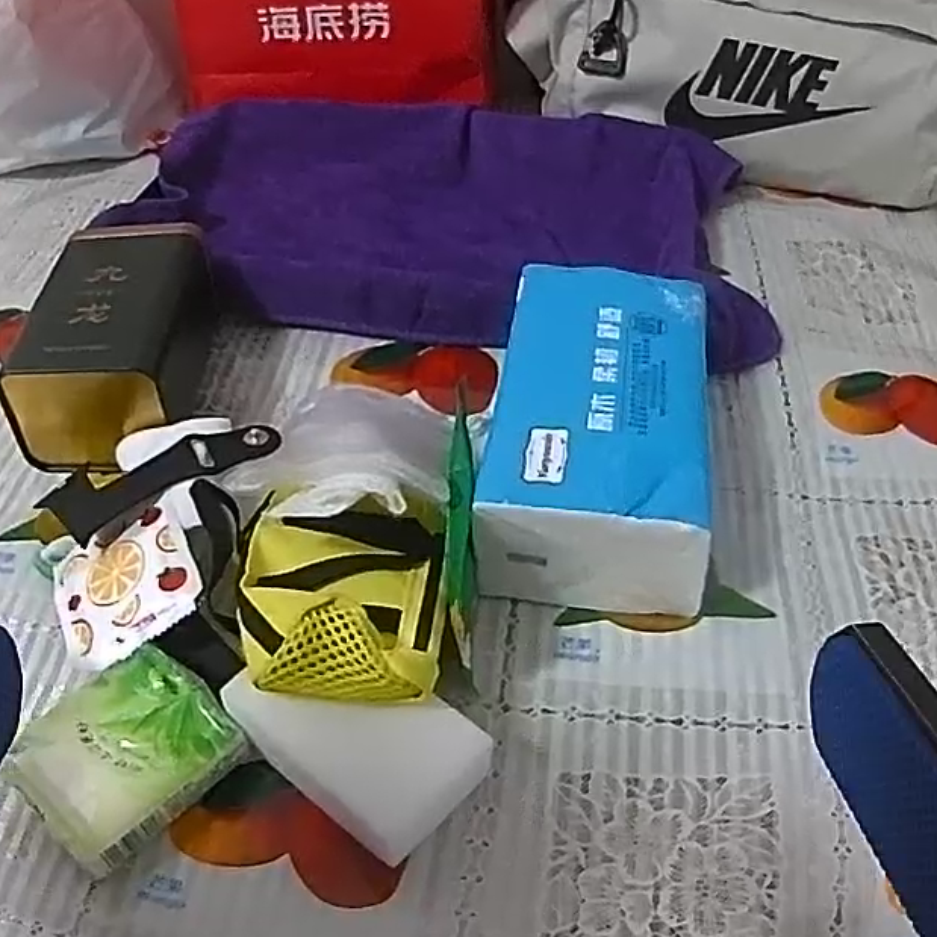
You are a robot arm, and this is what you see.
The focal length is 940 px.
Input: What is the distance between the camera and the blue tissue pack in mm? Leave out the unit.
Output: 340
Input: Let me know whether the blue tissue pack exceeds 35 millimetres in width.
Output: yes
Input: Which is the more faraway one, the purple cloth at (342,220) or the white sponge block?
Output: purple cloth
